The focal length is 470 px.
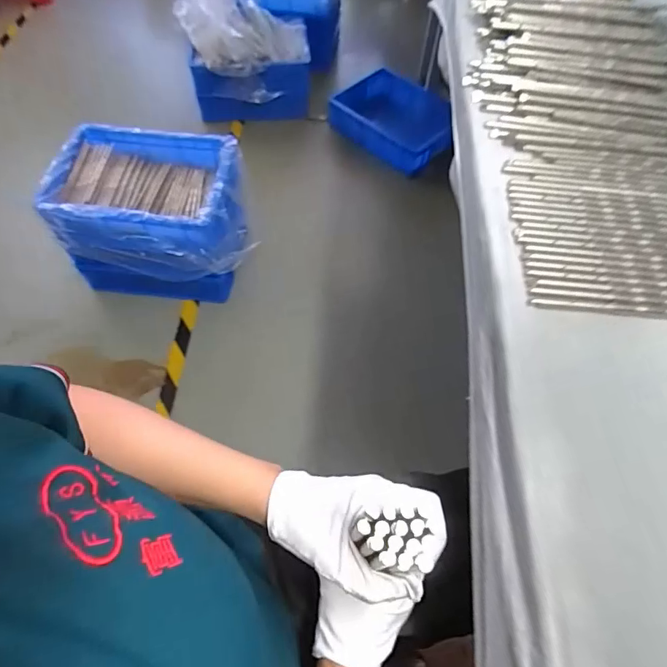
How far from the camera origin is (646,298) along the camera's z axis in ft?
1.347

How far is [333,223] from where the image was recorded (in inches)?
66.60

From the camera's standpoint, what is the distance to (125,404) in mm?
370

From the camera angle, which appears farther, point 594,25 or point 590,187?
point 594,25

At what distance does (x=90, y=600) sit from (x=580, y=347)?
0.379 m

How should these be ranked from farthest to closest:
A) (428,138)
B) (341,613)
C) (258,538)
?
(428,138), (258,538), (341,613)

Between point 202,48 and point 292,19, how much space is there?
385 mm

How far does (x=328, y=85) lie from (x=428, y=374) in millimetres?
1291

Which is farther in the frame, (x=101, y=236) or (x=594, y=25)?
(x=101, y=236)

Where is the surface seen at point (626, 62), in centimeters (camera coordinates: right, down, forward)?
(34.4, -31.8, 54.8)

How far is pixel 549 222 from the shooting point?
452 millimetres

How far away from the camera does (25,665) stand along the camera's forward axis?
0.157m

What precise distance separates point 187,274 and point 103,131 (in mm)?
405

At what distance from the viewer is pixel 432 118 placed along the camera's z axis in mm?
1470

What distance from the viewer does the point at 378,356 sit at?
1094 millimetres

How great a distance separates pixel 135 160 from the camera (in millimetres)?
1168

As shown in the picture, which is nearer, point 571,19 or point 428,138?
point 571,19

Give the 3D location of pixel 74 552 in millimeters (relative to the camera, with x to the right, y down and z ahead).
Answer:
(-105, 89, 189)

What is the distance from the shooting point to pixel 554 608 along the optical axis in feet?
0.957

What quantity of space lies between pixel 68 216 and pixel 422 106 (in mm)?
1107

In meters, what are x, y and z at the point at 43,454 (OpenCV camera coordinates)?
(-0.131, 0.055, 0.211)

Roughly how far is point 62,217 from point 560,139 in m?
0.993

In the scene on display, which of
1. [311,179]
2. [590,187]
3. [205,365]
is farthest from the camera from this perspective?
[311,179]
